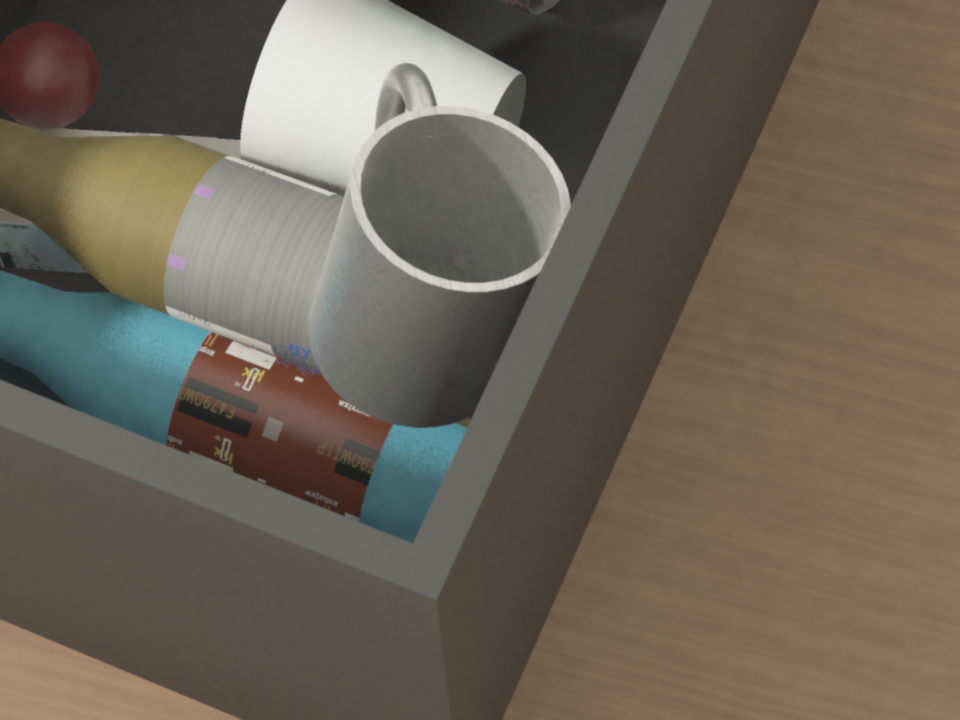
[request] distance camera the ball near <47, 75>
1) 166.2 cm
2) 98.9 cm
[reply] 2)
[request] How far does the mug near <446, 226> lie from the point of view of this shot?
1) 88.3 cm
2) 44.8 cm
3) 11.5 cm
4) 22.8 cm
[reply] 1)
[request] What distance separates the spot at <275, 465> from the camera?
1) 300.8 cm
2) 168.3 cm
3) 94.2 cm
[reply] 3)
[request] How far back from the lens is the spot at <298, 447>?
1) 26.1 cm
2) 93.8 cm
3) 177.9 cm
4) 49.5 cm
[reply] 2)
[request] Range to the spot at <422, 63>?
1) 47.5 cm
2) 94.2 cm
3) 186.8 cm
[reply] 2)
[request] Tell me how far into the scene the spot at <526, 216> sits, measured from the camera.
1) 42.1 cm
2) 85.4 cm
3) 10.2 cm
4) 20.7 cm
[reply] 2)
